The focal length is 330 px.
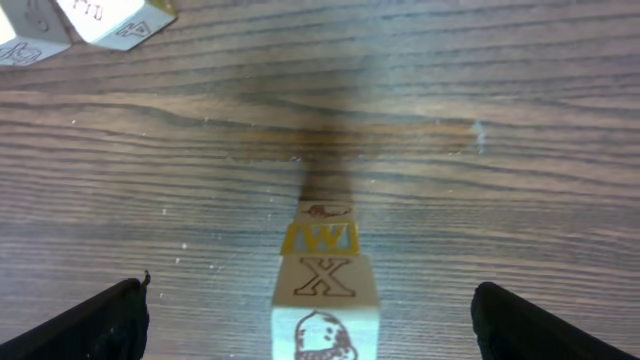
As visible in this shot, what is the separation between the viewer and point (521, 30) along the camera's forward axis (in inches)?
5.84

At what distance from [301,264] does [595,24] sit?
16.9 centimetres

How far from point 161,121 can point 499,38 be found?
0.170m

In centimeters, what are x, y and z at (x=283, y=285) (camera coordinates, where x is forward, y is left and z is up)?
(9.7, 1.0, -3.2)

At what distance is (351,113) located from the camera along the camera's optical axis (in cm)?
16.2

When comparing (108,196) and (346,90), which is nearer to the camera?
(346,90)

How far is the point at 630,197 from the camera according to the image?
0.548 feet

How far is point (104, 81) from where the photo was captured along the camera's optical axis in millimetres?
163

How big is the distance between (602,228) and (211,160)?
212 mm

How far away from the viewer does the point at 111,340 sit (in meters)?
0.075

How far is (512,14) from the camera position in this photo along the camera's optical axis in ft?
0.481

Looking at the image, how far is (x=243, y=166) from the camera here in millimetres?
172

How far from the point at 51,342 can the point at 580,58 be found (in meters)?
0.214

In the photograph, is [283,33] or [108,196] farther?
[108,196]

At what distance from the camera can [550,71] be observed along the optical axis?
6.00 inches

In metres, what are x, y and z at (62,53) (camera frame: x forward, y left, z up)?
(0.160, 0.127, 0.063)

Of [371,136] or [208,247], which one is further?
[208,247]

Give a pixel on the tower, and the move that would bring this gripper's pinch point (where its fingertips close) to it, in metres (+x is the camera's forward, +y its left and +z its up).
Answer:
(322, 275), offset (0.008, -0.002, 0.004)
